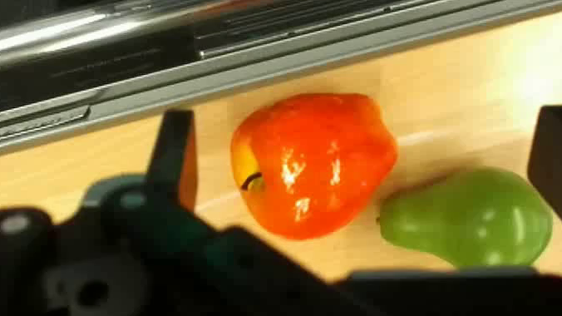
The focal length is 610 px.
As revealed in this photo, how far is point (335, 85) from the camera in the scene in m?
0.35

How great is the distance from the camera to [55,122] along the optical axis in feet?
1.14

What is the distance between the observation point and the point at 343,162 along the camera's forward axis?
297mm

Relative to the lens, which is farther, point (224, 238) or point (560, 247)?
point (560, 247)

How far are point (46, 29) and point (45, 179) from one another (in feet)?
0.28

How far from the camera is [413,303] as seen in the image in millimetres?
90

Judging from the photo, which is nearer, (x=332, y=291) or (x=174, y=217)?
(x=332, y=291)

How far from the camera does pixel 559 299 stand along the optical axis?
90mm

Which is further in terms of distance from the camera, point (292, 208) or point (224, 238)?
point (292, 208)

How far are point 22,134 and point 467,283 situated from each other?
308 millimetres

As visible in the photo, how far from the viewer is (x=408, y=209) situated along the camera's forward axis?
364 mm

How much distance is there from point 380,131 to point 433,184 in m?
0.08

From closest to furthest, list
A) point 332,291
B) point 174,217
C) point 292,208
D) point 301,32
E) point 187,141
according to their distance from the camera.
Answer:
point 332,291 < point 174,217 < point 187,141 < point 292,208 < point 301,32

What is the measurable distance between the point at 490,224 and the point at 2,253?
28.8 centimetres

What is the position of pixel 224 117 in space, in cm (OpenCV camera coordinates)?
(-3.2, -2.3, 34.9)

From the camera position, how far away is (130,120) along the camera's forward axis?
13.49 inches

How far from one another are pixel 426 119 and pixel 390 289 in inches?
11.25

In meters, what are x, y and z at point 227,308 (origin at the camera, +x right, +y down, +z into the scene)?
(-0.007, 0.020, 0.084)

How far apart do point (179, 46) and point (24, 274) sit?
0.28 meters

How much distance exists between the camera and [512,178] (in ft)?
1.16

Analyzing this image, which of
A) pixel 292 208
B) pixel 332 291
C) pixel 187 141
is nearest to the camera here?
pixel 332 291

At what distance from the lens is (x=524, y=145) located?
380 millimetres

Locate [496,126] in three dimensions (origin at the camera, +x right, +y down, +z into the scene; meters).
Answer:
(0.132, -0.019, 0.374)
